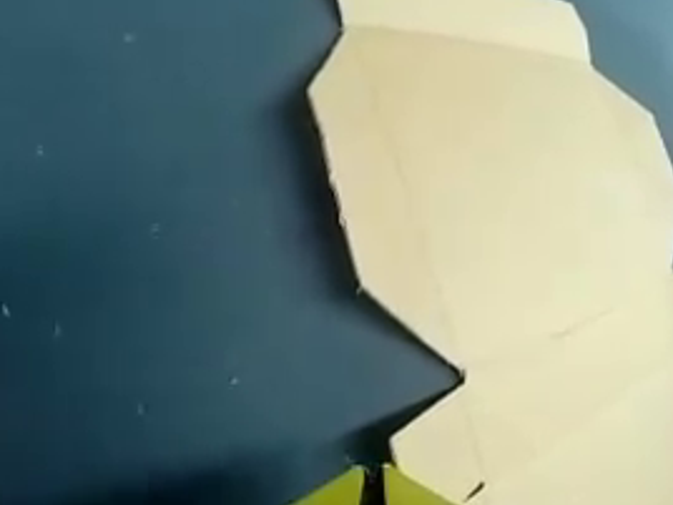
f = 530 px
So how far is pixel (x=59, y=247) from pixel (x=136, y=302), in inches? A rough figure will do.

1 inch.

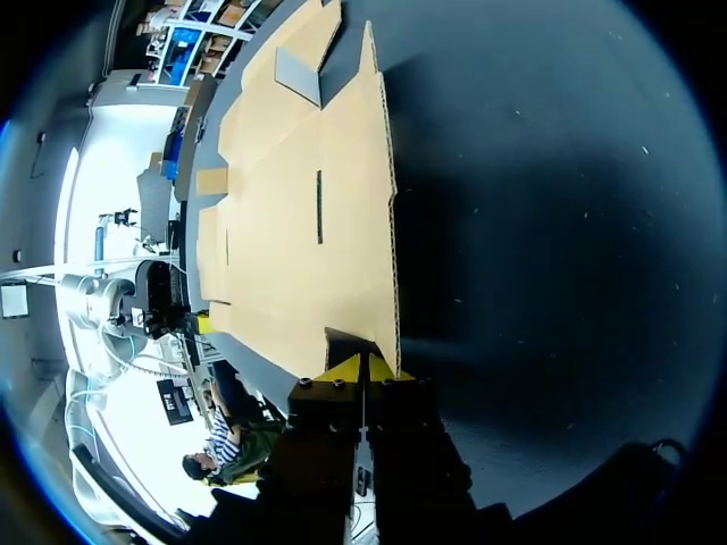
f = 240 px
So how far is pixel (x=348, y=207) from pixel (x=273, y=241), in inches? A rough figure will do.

3 inches.

